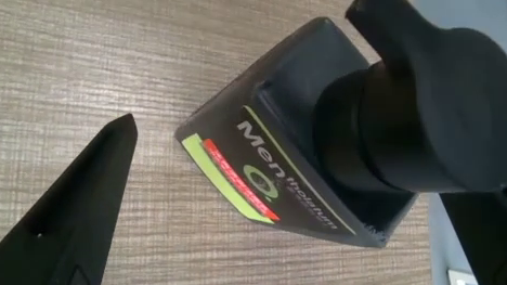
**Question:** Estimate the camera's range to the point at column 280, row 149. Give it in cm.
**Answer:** roughly 10.3 cm

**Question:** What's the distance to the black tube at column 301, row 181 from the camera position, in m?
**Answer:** roughly 0.106 m

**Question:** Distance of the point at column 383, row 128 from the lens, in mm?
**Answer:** roughly 75 mm

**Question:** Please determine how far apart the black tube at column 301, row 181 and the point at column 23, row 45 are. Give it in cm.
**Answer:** roughly 14.2 cm

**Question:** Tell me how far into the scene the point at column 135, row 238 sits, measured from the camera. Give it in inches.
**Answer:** roughly 6.5 in

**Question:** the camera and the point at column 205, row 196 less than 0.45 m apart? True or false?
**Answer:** true

